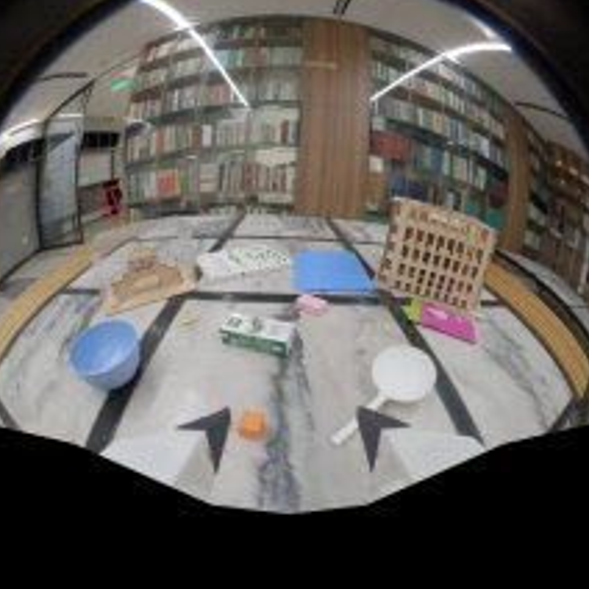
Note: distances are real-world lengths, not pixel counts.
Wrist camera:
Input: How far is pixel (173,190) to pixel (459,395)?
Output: approx. 270.3 cm
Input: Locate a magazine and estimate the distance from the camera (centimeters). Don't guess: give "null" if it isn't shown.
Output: (243,262), 77.7 cm
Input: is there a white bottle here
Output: no
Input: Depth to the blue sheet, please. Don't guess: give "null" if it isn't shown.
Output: approx. 78.1 cm
